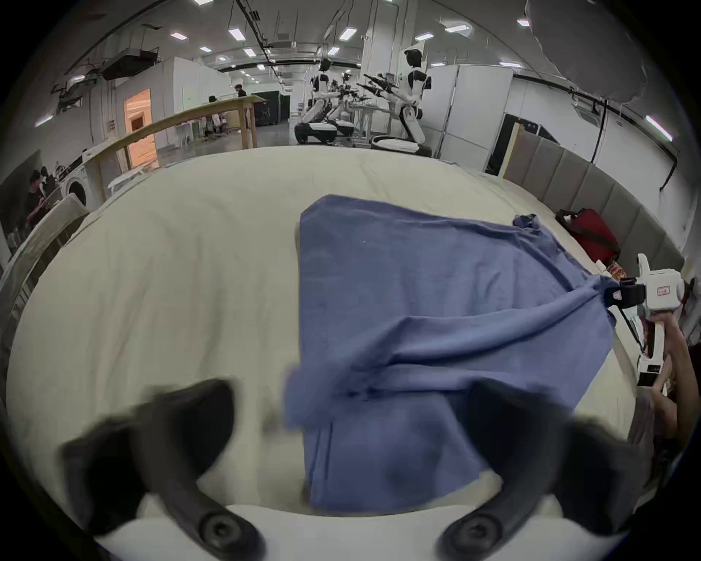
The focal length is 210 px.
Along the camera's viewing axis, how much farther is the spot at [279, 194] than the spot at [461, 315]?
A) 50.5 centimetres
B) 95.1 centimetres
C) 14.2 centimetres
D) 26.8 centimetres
C) 14.2 centimetres
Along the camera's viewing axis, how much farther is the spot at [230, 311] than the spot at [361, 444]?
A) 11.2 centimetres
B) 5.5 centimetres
B) 5.5 centimetres
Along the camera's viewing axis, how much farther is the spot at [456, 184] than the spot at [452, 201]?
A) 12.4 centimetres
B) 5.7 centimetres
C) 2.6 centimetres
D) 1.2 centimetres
A) 12.4 centimetres
